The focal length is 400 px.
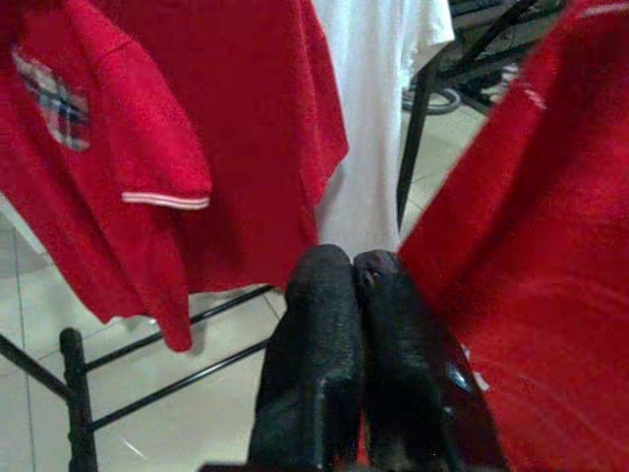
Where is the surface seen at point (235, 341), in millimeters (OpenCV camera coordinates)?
(-178, 229, 864)

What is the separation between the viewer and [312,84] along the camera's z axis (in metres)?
0.47

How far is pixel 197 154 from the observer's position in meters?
0.40

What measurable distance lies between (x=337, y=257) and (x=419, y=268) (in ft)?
0.06

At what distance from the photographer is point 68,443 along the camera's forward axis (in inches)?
29.33

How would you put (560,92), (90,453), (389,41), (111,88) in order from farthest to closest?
1. (90,453)
2. (389,41)
3. (111,88)
4. (560,92)

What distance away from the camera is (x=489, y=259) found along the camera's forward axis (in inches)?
3.26

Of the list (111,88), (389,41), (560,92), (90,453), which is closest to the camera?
(560,92)

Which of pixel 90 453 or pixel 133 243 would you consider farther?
pixel 90 453

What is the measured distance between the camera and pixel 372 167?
64.2cm

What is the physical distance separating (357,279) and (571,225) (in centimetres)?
4.1

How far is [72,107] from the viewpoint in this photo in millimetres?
395

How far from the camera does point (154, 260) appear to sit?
1.781ft

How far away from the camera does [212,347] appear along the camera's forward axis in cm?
85.8

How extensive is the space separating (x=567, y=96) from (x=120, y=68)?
36.7 cm

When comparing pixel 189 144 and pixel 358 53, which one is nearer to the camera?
pixel 189 144

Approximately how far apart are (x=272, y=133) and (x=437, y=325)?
0.47 meters

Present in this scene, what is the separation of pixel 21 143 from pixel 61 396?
549 mm

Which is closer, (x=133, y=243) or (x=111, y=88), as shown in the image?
(x=111, y=88)

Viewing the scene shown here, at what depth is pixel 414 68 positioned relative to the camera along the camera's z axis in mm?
532

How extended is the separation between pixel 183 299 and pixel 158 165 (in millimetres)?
284

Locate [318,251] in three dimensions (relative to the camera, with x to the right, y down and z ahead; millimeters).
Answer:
(0, 3, 87)

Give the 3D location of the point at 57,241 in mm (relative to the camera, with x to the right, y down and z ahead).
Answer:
(-379, 9, 578)
